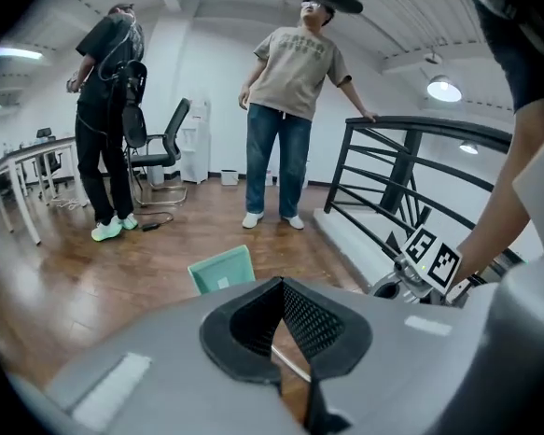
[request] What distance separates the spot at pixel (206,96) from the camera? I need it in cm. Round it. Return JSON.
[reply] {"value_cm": 149}
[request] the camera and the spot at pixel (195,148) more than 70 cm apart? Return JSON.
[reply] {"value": true}
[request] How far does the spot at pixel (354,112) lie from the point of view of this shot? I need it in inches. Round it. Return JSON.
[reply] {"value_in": 75}
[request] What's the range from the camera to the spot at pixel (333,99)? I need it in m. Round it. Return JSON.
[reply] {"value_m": 1.79}
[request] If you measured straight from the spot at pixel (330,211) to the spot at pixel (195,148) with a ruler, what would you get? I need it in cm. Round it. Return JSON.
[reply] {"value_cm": 182}
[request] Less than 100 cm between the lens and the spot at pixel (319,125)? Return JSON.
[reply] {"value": false}
